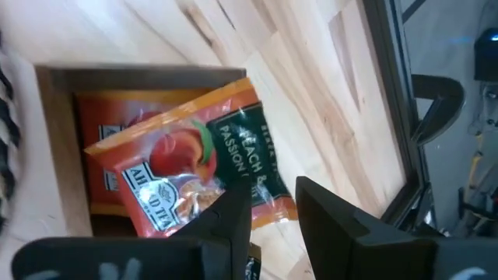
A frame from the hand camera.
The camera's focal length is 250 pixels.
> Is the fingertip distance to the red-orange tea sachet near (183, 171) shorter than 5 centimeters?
Yep.
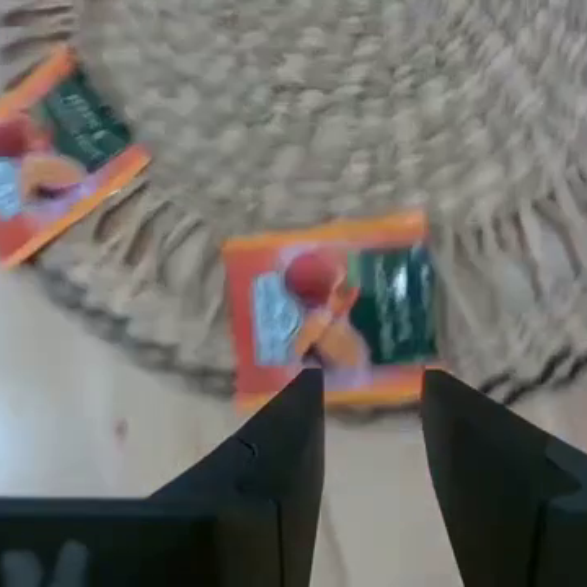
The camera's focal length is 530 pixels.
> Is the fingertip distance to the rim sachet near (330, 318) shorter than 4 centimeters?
Nope.
